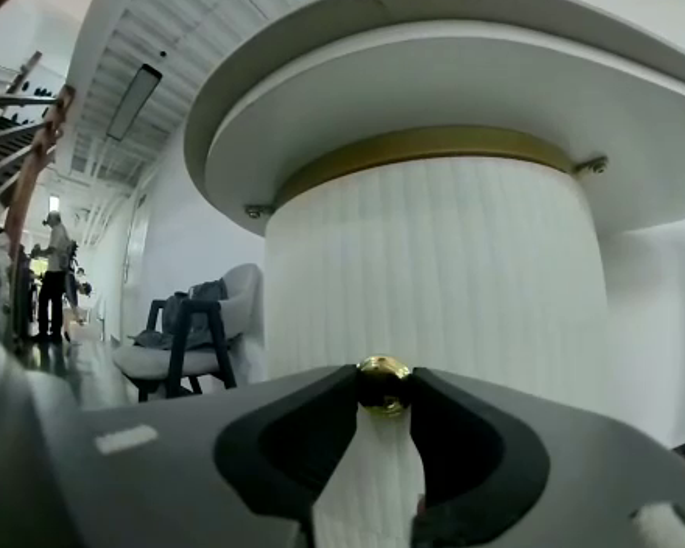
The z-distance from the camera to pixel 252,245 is 102.0 cm.
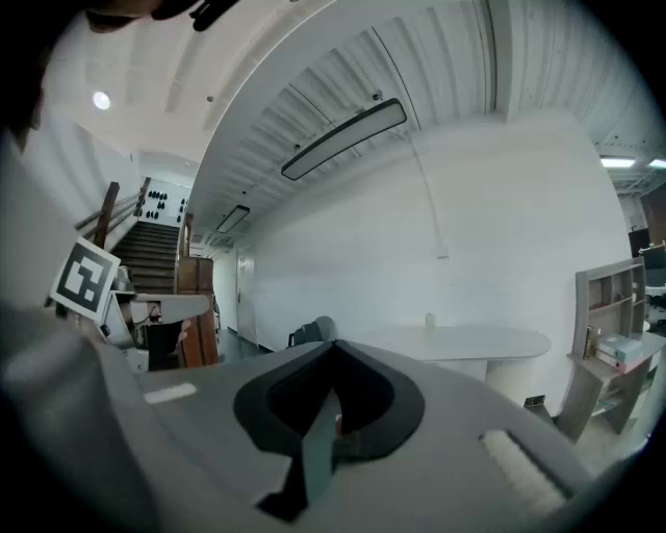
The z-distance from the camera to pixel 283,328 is 212.6 cm.
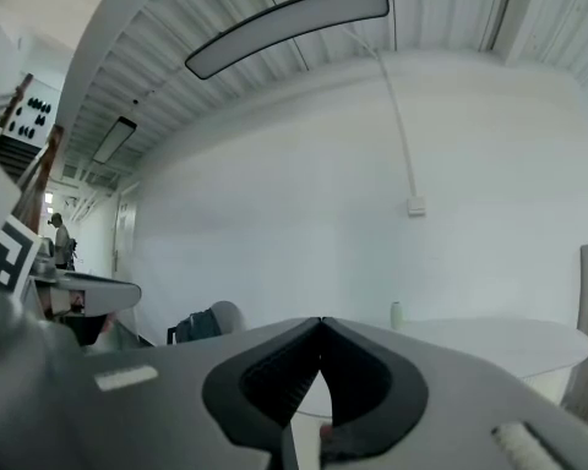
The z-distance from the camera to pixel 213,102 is 148.3 cm.
